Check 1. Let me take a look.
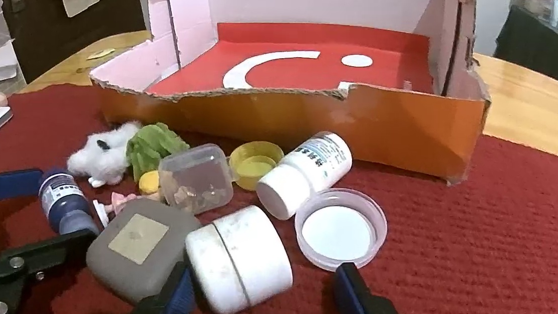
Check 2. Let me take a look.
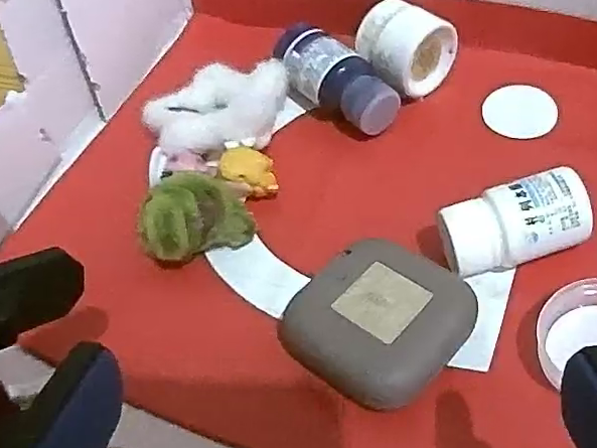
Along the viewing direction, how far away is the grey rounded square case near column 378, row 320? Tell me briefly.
Around 6.6 inches.
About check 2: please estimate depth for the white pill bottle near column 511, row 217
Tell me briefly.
The camera is 7.2 inches from the white pill bottle near column 511, row 217.
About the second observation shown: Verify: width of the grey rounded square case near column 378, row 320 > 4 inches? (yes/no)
no
